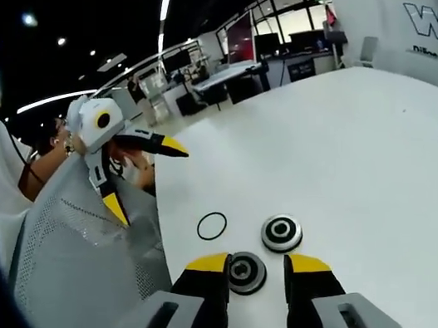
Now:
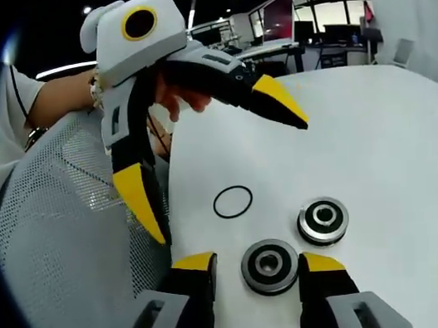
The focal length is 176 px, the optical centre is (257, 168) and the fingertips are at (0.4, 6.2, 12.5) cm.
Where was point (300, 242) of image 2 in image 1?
[266, 252]
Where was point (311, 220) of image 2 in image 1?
[270, 234]
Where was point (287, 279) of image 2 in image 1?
[255, 281]
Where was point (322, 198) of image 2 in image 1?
[277, 216]
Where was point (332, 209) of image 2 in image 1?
[286, 223]
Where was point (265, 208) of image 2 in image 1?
[238, 227]
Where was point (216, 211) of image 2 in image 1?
[200, 235]
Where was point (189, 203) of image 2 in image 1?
[177, 229]
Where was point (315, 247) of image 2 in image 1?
[278, 254]
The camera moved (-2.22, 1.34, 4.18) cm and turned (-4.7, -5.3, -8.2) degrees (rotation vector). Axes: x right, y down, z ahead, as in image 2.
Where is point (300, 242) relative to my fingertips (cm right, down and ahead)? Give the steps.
In image 1: (266, 252)
Lens distortion: too large to triangulate
Depth by eye ~ 13.7 cm
Right of the camera ~ 3.6 cm
Down from the camera ~ 6.3 cm
From the fingertips = (right, down, depth) - fingertips = (3.6, 6.3, 13.7) - (0.4, 6.2, 12.5) = (3.2, 0.1, 1.2) cm
Between the fingers? maybe
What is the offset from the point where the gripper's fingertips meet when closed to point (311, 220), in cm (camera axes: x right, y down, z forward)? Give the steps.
In image 1: (270, 234)
Lens distortion: small
Corrected for the turn = (270, 234) rotated by (4.7, 5.3, 8.2) degrees = (277, 221)
Disparity in x = 277 - 311 = -34 px
Pixels from centre = 277 - 257 = 20 px
Depth = (focal length * move right - pixels from centre * move ahead) / disparity = (176 * (-2.22) - 20 * 4.18) / (-34) = (-390.72 - 83.6) / (-34) = -474.32 / (-34) = 14.0 cm
Right of the camera ~ 4.5 cm
Down from the camera ~ 4.4 cm
From the fingertips = (right, down, depth) - fingertips = (4.5, 4.4, 14.0) - (0.4, 6.2, 12.5) = (4.1, -1.8, 1.5) cm
Between the fingers? maybe
